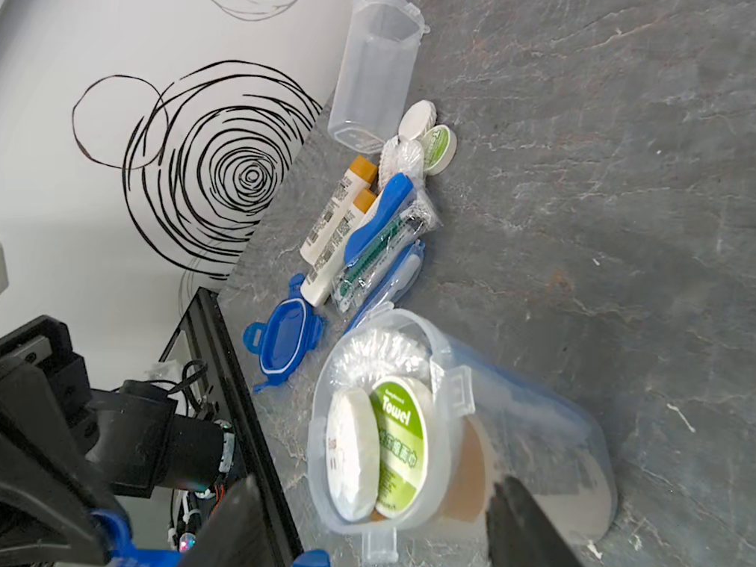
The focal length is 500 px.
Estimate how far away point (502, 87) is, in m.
0.435
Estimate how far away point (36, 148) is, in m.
0.644
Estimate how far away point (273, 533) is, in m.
0.428
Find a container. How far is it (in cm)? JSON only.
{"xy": [386, 20], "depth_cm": 53.0}
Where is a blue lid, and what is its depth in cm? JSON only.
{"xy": [282, 341], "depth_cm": 54.0}
